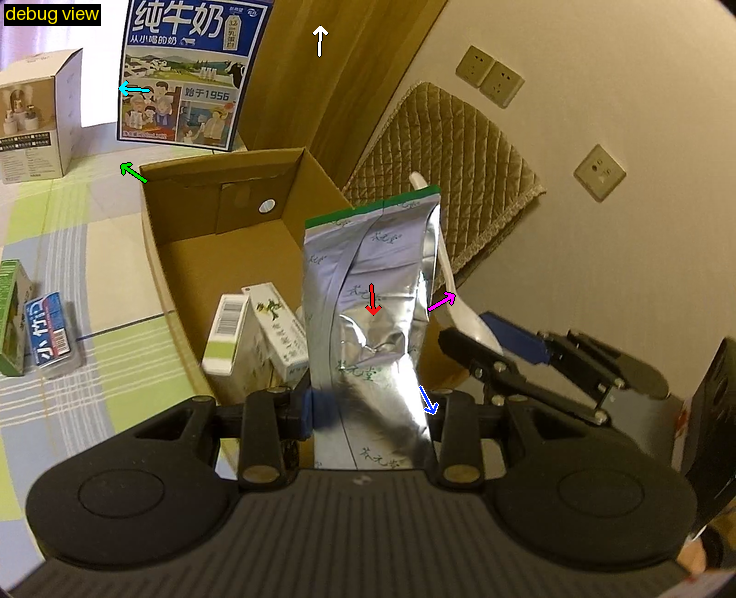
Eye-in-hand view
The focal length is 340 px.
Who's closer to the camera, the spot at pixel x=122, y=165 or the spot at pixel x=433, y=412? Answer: the spot at pixel x=433, y=412
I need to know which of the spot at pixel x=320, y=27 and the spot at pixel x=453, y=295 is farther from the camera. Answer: the spot at pixel x=320, y=27
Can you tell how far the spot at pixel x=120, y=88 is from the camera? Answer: about 38.1cm
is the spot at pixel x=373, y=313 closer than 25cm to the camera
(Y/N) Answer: Y
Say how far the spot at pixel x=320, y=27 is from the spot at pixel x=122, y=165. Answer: about 48.8cm
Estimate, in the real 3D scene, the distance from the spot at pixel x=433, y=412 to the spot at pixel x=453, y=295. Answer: about 13.7cm
